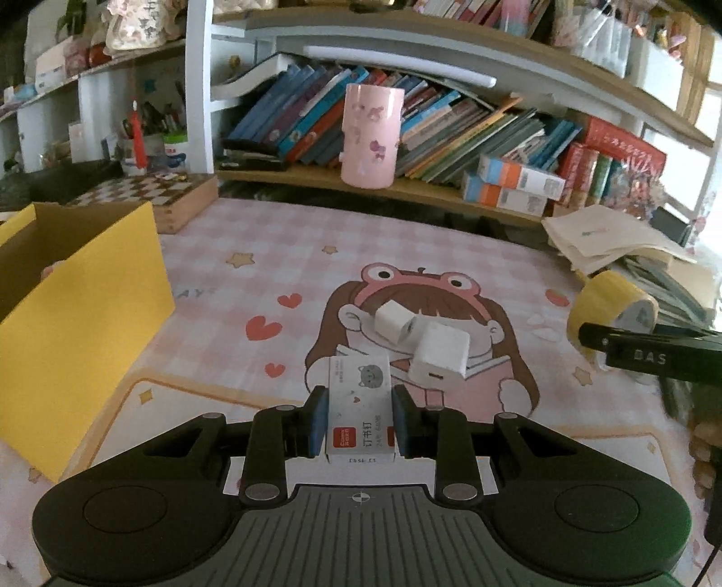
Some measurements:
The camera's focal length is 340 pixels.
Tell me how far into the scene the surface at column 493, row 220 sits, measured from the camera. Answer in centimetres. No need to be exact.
approximately 59 cm
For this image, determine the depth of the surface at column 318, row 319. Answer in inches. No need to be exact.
approximately 12 in
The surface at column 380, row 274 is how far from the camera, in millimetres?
approximately 385 mm
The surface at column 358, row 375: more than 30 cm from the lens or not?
nope
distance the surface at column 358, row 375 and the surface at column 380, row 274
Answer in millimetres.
approximately 249 mm
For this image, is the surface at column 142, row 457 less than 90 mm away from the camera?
yep
